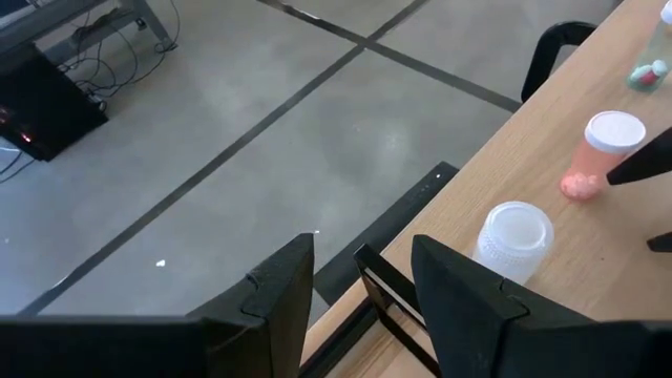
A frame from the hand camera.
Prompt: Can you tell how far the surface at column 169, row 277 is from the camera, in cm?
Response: 141.3 centimeters.

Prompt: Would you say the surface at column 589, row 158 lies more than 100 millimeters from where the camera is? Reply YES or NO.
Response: YES.

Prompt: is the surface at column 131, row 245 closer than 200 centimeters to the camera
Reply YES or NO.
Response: YES.

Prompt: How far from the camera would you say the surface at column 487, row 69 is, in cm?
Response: 166.4 centimeters.

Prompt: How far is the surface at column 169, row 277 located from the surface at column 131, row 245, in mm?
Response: 302 millimeters.

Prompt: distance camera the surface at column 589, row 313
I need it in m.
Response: 0.193 meters.

